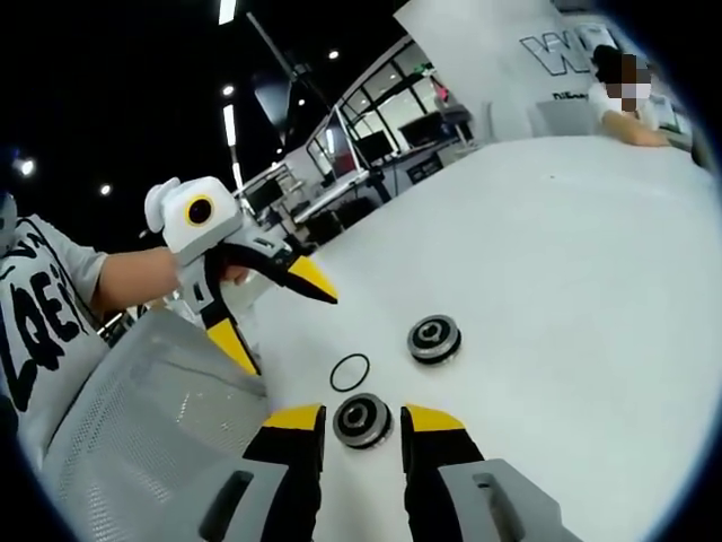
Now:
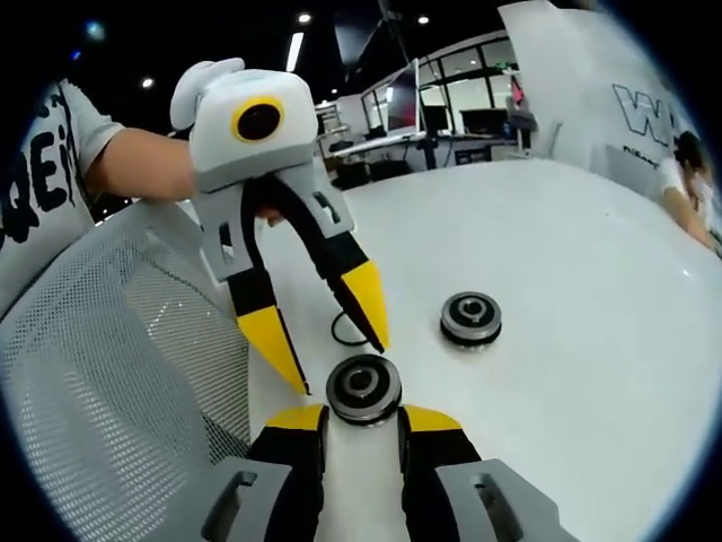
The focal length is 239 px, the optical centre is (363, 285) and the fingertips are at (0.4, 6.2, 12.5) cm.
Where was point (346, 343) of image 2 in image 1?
[342, 390]
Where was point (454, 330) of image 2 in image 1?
[420, 354]
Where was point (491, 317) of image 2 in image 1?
[448, 333]
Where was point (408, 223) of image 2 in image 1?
[374, 267]
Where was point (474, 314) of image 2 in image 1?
[433, 335]
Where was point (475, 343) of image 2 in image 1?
[442, 357]
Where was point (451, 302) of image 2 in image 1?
[413, 331]
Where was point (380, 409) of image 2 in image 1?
[372, 432]
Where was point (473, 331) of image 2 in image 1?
[436, 349]
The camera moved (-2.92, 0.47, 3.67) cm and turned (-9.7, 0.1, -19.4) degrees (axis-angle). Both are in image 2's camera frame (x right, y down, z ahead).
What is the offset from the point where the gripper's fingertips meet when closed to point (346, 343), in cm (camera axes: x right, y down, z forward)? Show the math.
Match in image 1: (342, 390)
Lens distortion: too large to triangulate
Depth by eye ≈ 16.7 cm
Right of the camera = (x - centre x) · depth / focal length = (346 - 363) · 16.7 / 239 = -1.2 cm
Down from the camera = (y - centre y) · depth / focal length = (343 - 285) · 16.7 / 239 = 4.1 cm
From the fingertips = (right, down, depth) - fingertips = (-1.2, 4.1, 16.7) - (0.4, 6.2, 12.5) = (-1.6, -2.1, 4.2) cm
Would closing now pinch that exact spot? no
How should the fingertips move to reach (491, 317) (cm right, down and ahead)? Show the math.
Match in image 1: (448, 333)
Lens distortion: too large to triangulate
Depth by eye ≈ 13.4 cm
Right of the camera ≈ 8.0 cm
Down from the camera ≈ 2.0 cm
From the fingertips = (right, down, depth) - fingertips = (8.0, 2.0, 13.4) - (0.4, 6.2, 12.5) = (7.6, -4.2, 0.9) cm
Would closing now pinch that exact spot? no
